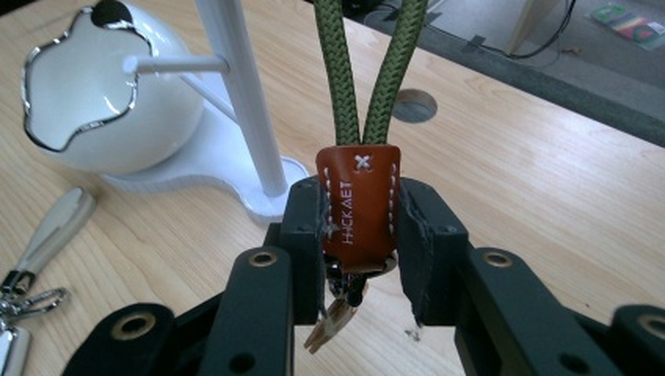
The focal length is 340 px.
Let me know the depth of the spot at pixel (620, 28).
Somewhere near 143.3 centimetres.

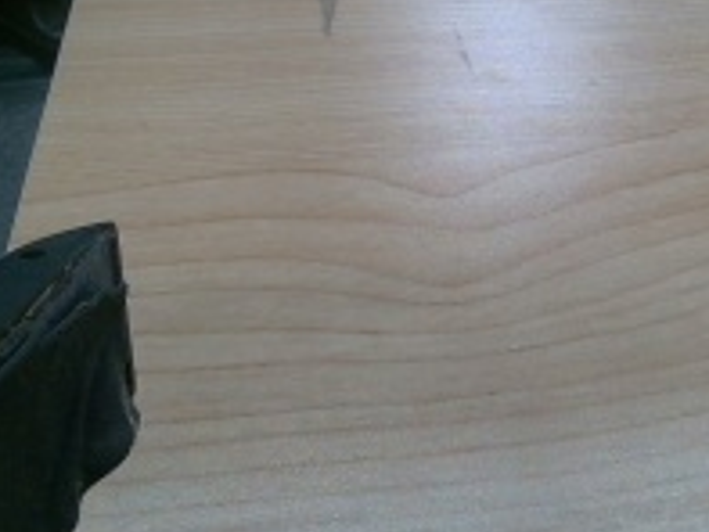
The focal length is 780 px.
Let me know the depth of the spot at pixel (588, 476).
Somewhere near 12.4 centimetres.

